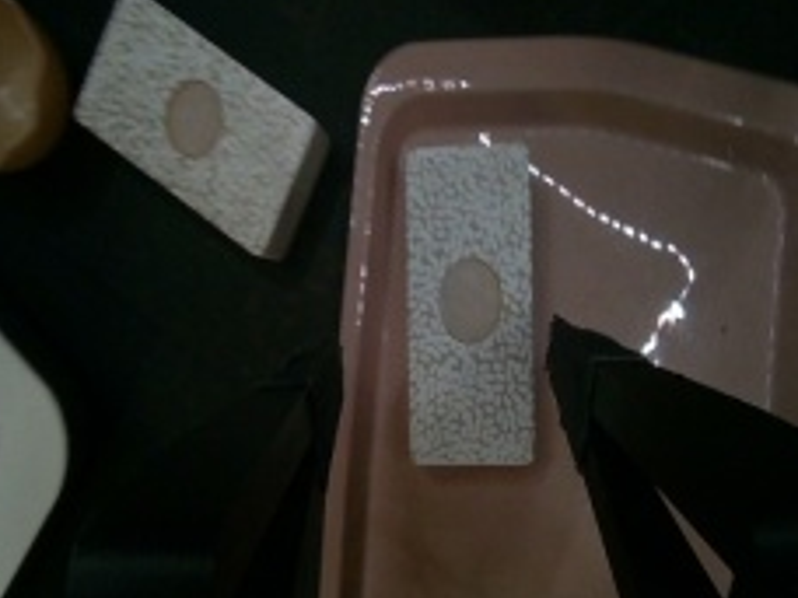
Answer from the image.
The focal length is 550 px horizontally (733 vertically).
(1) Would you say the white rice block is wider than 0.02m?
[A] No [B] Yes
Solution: [B] Yes
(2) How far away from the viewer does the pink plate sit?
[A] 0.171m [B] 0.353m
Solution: [A] 0.171m
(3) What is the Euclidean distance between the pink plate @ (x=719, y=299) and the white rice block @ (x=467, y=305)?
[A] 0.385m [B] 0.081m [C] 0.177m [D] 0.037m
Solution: [B] 0.081m
